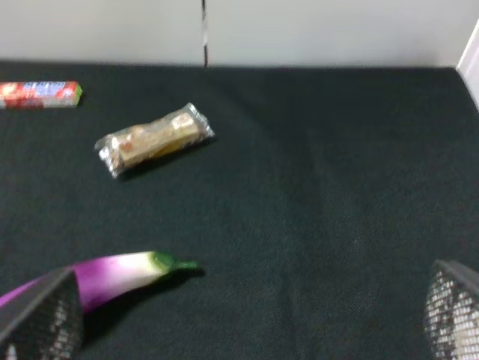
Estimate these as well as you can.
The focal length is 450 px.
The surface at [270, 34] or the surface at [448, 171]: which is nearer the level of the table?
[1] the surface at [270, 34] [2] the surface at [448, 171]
2
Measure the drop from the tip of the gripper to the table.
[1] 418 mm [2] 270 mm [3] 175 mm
2
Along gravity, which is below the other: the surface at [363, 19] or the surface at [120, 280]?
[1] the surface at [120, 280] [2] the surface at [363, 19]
1
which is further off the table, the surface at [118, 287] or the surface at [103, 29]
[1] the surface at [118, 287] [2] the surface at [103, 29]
2
